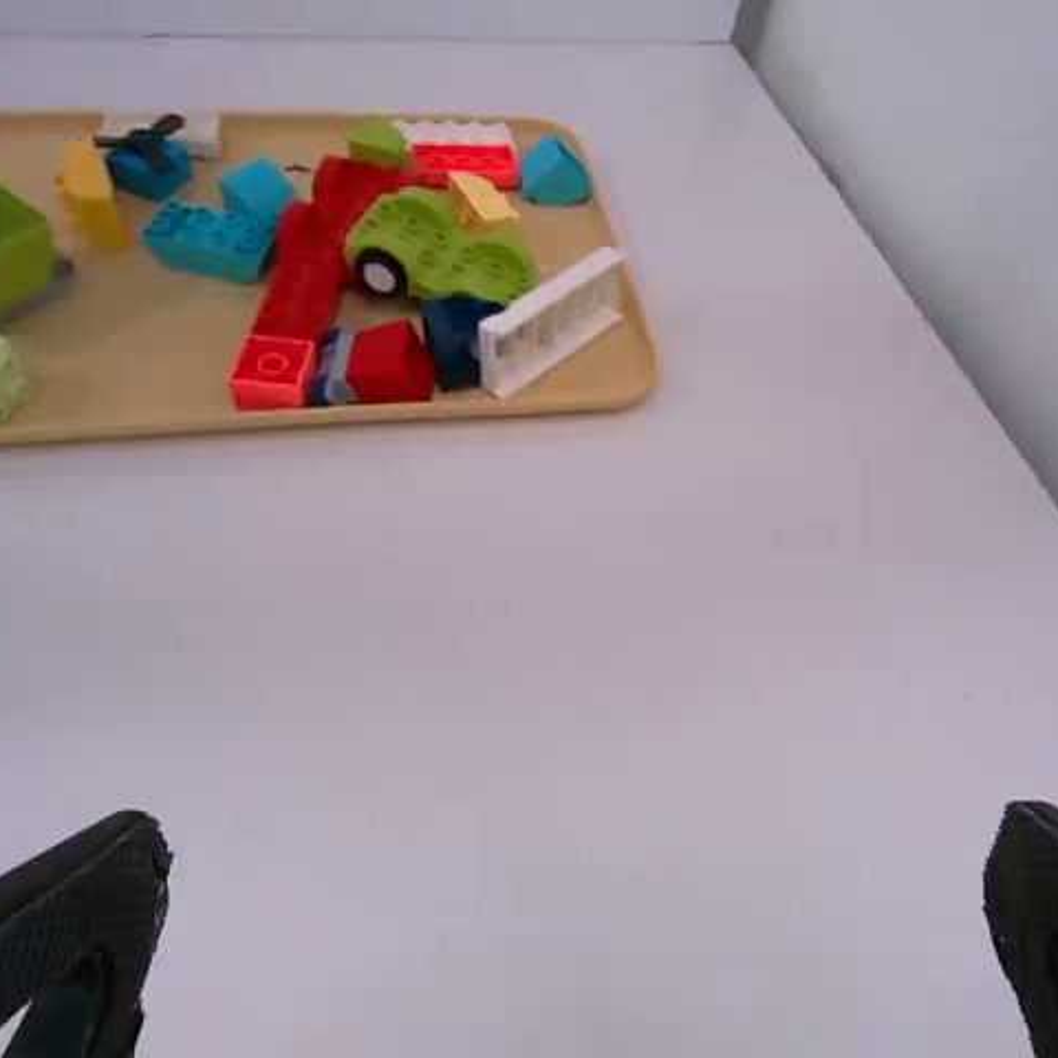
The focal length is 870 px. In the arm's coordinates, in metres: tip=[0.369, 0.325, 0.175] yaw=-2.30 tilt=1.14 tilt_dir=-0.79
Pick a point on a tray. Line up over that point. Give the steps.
Tray: at (446, 406)
Where the gripper would land: below the image
Offset right in the image: about -0.039 m
Offset up in the image: about 0.273 m
Image right, in the arm's axes = (cos(yaw), sin(yaw)) = (cos(-2.30), sin(-2.30)) = (-0.666, -0.746)
Image up, in the arm's axes = (-sin(yaw), cos(yaw)) = (0.746, -0.666)
Move = offset right * image right + offset up * image up = -0.039 * (-0.666, -0.746) + 0.273 * (0.746, -0.666) = (0.230, -0.153) m
Target = tip + move = (0.369, 0.325) + (0.230, -0.153) = (0.599, 0.172) m
Length of the move = sqrt(0.230^2 + (-0.153)^2) = 0.276 m
Already lined up (within 0.02 m)? 0.276 >= 0.02, so no
